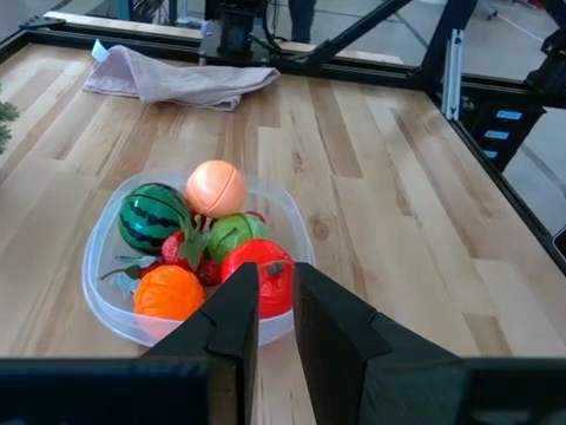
the pink peach @ (x=217, y=187) est. width = 52 millimeters
the plain green ball @ (x=238, y=230) depth from viewpoint = 297 millimeters
greater camera distance (the striped green ball @ (x=152, y=215), the orange ball @ (x=170, y=291)) = the striped green ball
